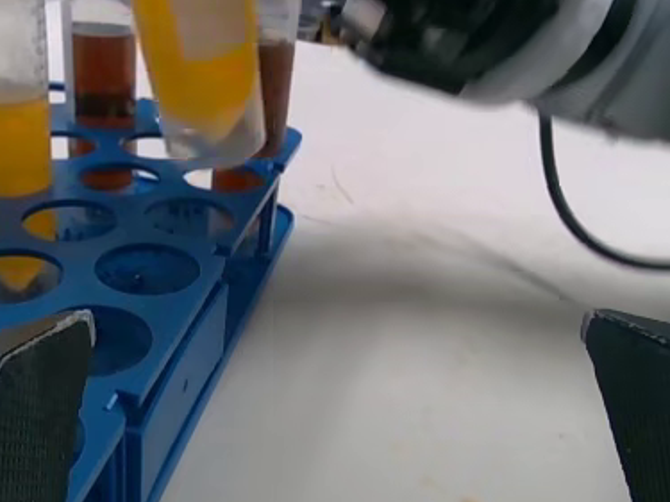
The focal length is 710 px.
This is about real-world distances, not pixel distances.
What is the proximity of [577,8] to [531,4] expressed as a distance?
0.021 metres

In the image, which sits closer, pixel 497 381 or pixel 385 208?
pixel 497 381

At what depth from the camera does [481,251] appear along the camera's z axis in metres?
0.336

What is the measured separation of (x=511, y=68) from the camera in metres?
0.181

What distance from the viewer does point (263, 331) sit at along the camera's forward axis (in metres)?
0.251

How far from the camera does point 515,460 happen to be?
21.4cm

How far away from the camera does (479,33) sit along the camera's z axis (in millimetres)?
165

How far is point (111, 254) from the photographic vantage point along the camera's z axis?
0.197 meters

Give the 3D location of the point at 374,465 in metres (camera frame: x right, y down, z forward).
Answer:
(0.011, 0.061, 0.202)

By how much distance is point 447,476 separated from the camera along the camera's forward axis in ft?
0.668

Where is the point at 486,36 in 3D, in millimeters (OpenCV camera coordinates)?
(34, -49, 166)

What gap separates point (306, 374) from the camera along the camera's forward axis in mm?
234

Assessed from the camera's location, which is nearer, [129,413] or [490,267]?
[129,413]

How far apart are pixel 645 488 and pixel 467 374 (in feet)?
0.526

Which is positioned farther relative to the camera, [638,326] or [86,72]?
[86,72]

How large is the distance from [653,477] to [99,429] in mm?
98

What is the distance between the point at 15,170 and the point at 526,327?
195 mm

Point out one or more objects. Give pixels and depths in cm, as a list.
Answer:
- yellow tube [9, 138]: 20.9 cm
